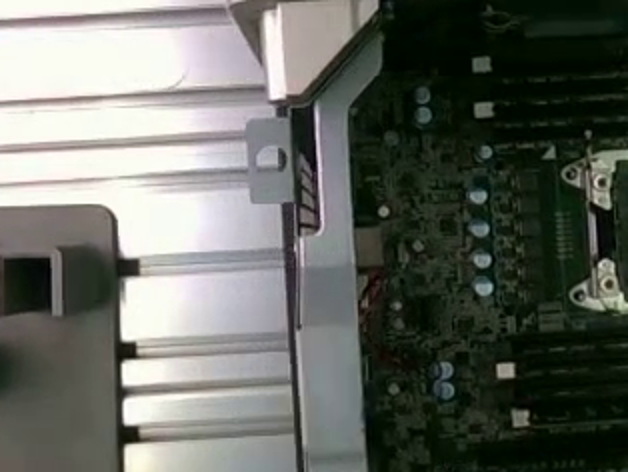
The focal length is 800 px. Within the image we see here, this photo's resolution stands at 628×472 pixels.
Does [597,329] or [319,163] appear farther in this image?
[597,329]

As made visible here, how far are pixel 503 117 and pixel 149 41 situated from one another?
0.567ft

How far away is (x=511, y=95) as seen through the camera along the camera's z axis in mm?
355

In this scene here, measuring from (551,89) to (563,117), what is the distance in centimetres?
1.4

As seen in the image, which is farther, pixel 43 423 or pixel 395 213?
pixel 43 423

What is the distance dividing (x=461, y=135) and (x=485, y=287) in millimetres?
70

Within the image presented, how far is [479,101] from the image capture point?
354 millimetres

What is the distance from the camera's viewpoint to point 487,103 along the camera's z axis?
0.35m

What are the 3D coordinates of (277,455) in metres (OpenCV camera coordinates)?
(-0.017, 0.104, 0.383)

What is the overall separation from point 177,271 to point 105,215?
4.3 cm

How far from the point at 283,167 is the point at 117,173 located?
181mm

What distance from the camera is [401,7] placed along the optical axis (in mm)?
223

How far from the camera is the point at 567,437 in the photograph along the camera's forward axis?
13.98 inches

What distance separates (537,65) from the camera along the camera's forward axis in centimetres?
35.5

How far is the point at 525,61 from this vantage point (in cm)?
35.5

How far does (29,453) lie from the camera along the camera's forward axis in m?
0.38

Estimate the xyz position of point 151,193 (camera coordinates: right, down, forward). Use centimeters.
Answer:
(-7.8, -2.1, 38.7)

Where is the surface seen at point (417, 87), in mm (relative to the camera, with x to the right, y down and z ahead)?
(47, -67, 352)

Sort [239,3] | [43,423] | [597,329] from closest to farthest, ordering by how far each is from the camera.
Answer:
[239,3], [597,329], [43,423]

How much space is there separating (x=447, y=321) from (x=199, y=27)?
18.3cm

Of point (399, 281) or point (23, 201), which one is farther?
point (23, 201)

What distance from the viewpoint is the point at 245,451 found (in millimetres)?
384

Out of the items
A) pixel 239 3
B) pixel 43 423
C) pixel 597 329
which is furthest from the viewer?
pixel 43 423
